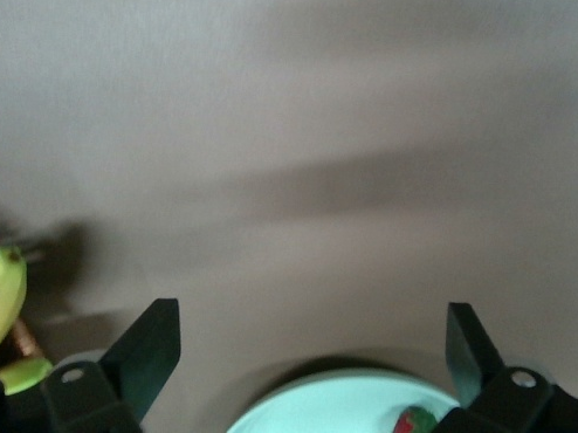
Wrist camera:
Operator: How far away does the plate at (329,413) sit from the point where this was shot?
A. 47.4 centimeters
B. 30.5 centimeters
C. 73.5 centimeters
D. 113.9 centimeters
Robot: B. 30.5 centimeters
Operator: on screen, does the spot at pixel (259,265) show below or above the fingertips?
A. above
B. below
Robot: A. above
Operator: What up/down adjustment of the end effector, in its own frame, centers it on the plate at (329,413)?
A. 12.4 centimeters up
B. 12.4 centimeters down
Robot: B. 12.4 centimeters down
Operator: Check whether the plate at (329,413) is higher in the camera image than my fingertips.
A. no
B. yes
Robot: A. no
